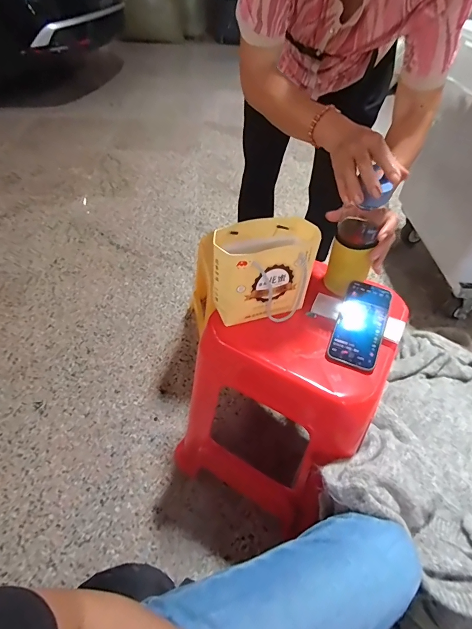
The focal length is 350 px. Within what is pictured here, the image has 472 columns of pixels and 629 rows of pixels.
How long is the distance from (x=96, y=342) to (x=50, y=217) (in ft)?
2.56

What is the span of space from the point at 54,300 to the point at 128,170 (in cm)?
95.3

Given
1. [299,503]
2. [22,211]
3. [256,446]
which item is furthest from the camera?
[22,211]

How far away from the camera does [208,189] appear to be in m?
1.86

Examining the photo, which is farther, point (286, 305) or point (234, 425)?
point (234, 425)

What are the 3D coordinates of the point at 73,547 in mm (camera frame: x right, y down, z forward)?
(-350, 504, 766)

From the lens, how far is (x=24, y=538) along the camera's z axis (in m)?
0.77

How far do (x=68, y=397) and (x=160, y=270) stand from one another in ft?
1.97

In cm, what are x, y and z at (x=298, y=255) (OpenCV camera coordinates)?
(9.6, -9.0, 54.3)

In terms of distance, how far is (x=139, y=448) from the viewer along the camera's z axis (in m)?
0.93

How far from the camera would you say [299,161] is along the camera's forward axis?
6.690 feet

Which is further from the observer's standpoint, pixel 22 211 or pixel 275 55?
pixel 22 211

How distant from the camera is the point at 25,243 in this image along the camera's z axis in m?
1.45

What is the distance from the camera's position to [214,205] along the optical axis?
1775mm

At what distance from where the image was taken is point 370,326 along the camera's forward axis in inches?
22.89

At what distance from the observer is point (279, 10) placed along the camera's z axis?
57.3cm

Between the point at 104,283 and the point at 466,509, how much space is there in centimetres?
123.9

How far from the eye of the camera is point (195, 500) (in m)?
0.85

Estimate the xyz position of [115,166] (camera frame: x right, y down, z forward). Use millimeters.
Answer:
(-641, -785, 1887)

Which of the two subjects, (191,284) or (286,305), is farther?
(191,284)

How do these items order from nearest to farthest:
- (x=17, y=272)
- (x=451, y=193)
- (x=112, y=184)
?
(x=451, y=193) → (x=17, y=272) → (x=112, y=184)

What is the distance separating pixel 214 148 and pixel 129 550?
2038 mm

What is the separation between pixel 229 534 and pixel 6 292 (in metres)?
1.09
